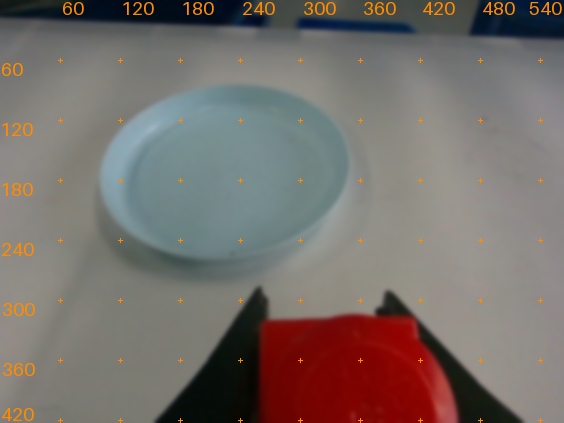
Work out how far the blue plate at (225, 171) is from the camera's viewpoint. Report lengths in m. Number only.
0.285
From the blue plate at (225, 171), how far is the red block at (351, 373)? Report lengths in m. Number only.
0.240
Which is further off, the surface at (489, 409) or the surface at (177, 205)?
surface at (177, 205)
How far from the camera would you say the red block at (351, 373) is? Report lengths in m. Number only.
0.059
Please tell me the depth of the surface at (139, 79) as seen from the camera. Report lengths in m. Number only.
0.376
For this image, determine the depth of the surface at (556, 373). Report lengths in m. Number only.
0.193
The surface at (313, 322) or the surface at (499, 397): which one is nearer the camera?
surface at (313, 322)
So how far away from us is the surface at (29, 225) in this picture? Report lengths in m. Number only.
0.256
